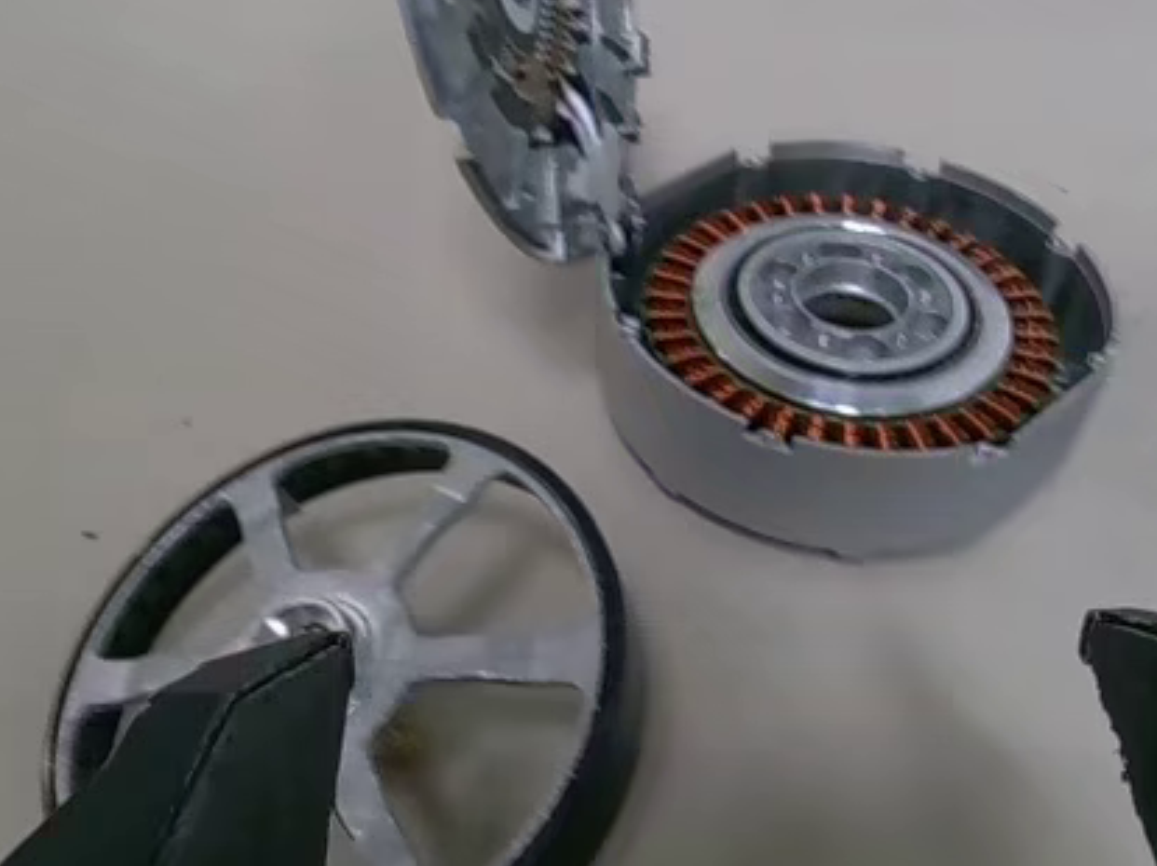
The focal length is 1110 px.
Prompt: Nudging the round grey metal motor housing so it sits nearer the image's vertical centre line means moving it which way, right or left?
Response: left

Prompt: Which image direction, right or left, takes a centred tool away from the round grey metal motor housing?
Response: left

